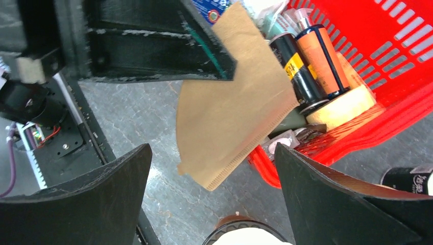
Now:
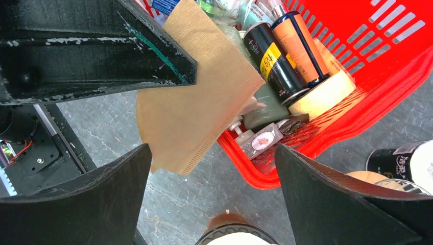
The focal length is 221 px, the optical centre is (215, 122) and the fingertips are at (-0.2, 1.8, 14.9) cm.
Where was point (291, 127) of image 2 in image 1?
[308, 135]
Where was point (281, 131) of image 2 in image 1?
[297, 139]
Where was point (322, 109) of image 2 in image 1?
[340, 121]
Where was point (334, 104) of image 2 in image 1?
[353, 117]
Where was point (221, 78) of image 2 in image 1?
[256, 78]
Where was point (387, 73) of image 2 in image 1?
[410, 90]
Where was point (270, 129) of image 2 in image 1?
[287, 135]
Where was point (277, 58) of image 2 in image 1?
[299, 68]
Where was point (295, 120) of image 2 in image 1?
[313, 129]
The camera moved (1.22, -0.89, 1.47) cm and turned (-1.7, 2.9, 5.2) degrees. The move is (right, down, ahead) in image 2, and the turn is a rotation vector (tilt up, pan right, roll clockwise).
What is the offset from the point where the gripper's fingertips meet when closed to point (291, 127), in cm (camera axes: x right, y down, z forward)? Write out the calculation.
Same point in image 1: (308, 135)
Lens distortion: small
Corrected for the turn = (308, 135) rotated by (1.7, -2.9, -5.2) degrees = (296, 120)
Disparity in y = 120 - 127 = -7 px, too small to triangulate
Depth: about 33.4 cm
Right of the camera = (x - centre x) * depth / focal length = (291 - 215) * 33.4 / 221 = 11.5 cm
Down from the camera = (y - centre y) * depth / focal length = (127 - 122) * 33.4 / 221 = 0.8 cm
Offset = (right, down, depth) - fingertips = (11.5, 0.8, 33.4) - (-0.2, 1.8, 14.9) = (11.7, -1.0, 18.5) cm
Between the fingers? no
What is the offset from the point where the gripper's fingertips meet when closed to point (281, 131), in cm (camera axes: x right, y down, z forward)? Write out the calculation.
Same point in image 1: (297, 139)
Lens distortion: small
Corrected for the turn = (297, 139) rotated by (1.7, -2.9, -5.2) degrees = (285, 125)
Disparity in y = 125 - 131 = -6 px, too small to triangulate
Depth: about 33.2 cm
Right of the camera = (x - centre x) * depth / focal length = (281 - 215) * 33.2 / 221 = 9.9 cm
Down from the camera = (y - centre y) * depth / focal length = (131 - 122) * 33.2 / 221 = 1.4 cm
Offset = (right, down, depth) - fingertips = (9.9, 1.4, 33.2) - (-0.2, 1.8, 14.9) = (10.1, -0.4, 18.3) cm
Between the fingers? no
